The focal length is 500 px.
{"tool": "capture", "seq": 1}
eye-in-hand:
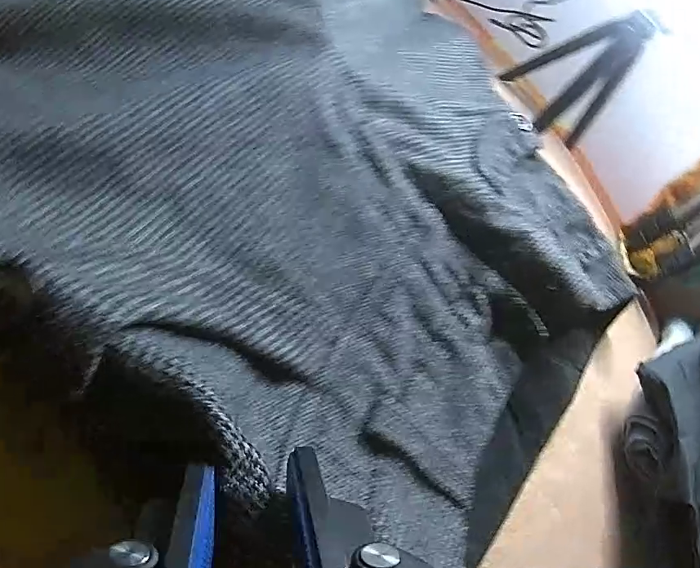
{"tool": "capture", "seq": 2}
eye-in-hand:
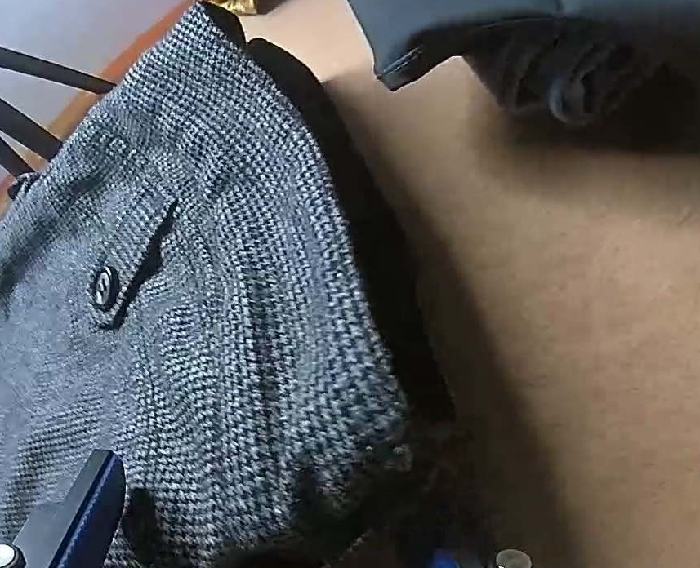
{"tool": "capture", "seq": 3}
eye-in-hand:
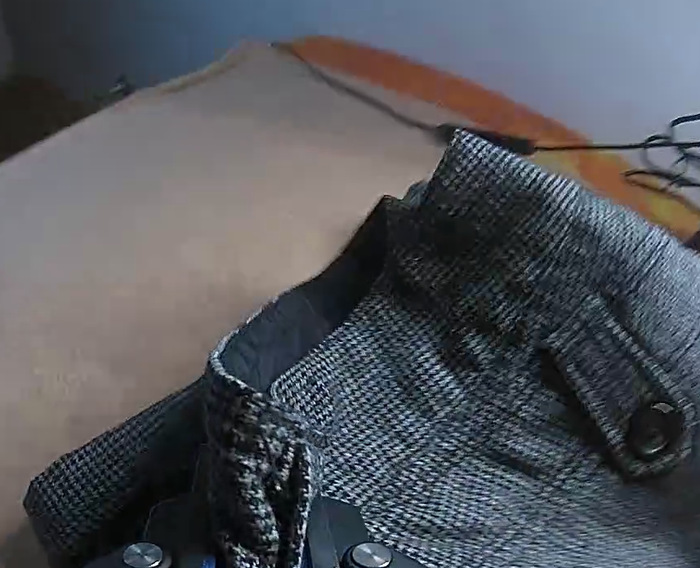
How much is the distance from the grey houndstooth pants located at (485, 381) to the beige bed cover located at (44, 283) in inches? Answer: 7.6
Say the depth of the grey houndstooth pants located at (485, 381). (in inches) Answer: 6.4
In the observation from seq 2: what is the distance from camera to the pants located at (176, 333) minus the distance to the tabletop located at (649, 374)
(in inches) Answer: 1.5
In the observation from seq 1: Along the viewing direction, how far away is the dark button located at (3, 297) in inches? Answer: 4.1
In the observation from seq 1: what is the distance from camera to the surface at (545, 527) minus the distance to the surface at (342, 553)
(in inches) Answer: 5.8
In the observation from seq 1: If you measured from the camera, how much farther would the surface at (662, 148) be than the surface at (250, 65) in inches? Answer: 10.6
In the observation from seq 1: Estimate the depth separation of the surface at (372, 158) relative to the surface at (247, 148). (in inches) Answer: 2.1
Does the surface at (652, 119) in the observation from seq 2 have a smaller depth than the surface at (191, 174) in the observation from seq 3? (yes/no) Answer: Yes.
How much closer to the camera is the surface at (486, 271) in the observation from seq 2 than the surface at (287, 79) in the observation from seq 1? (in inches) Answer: 3.7
